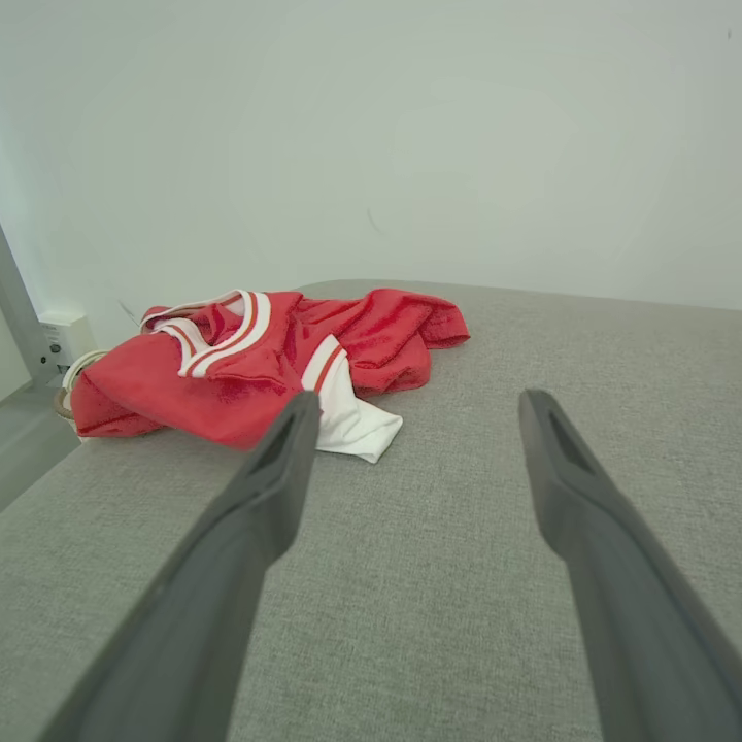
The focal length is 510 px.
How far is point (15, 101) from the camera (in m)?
0.724
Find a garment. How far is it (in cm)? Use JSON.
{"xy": [227, 353], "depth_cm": 26.9}
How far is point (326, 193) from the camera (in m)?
0.668
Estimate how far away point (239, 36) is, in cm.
61.1
